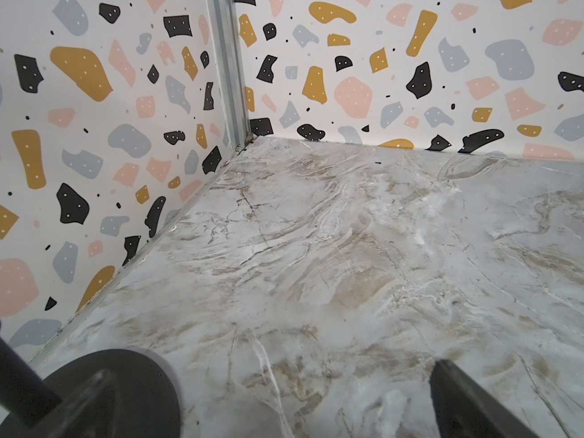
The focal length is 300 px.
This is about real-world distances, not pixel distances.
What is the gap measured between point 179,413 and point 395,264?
0.681 ft

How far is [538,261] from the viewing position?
285 millimetres

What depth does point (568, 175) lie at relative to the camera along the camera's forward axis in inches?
15.32

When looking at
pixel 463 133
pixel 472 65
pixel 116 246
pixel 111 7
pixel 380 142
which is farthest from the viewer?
pixel 380 142

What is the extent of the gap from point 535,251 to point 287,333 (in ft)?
0.77

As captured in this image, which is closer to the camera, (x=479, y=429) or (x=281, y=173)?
(x=479, y=429)

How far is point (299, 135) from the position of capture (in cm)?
52.6

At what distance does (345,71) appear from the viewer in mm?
450

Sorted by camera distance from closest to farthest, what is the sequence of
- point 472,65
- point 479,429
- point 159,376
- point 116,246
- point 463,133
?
point 479,429 < point 159,376 < point 116,246 < point 472,65 < point 463,133

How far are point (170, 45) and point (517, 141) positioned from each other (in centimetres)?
47.8

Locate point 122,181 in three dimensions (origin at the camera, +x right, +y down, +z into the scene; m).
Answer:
(-0.202, -0.041, 0.339)

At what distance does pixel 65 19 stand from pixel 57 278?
0.758 ft

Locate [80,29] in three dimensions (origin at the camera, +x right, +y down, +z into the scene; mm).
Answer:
(-204, -170, 268)

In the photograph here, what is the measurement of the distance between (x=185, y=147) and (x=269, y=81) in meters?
0.17

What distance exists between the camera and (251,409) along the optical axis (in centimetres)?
19.3

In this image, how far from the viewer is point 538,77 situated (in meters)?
0.39

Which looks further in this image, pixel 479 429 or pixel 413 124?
pixel 413 124

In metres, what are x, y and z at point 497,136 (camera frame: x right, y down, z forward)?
(0.278, -0.106, 0.442)

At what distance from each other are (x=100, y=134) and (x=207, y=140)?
19.1 centimetres

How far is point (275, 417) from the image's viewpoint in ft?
0.63

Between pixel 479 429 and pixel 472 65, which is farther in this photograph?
pixel 472 65

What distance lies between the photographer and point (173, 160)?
1.353 feet

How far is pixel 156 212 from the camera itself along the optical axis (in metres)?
0.40
